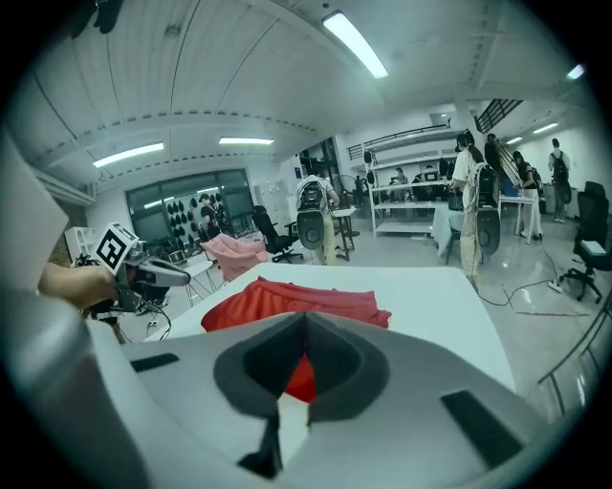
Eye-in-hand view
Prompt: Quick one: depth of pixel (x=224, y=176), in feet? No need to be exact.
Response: 13

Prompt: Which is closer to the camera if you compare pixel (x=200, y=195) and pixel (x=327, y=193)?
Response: pixel (x=327, y=193)

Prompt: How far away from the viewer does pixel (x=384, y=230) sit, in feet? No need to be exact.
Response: 9

